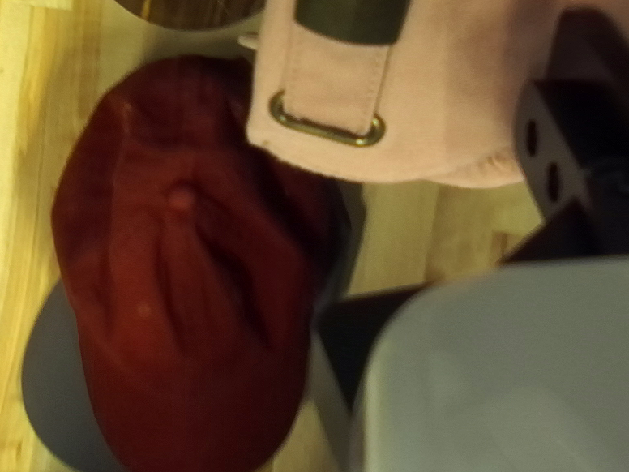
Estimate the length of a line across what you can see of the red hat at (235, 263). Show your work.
True size: about 15.9 cm
Endpoints: (68, 299), (330, 243)
Size in pixels = sqrt((330 - 68)^2 + (299 - 243)^2) = 268 px
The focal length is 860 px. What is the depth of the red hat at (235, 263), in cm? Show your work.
Distance = focal length * true size / size in pixels = 860 * 15.9 / 268 = 51.0 cm
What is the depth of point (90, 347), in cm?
52.3
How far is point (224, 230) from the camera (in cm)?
47.9
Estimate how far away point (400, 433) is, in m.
0.066
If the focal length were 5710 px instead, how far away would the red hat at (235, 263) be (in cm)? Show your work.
Distance = focal length * true size / size in pixels = 5710 * 15.9 / 268 = 338.8 cm
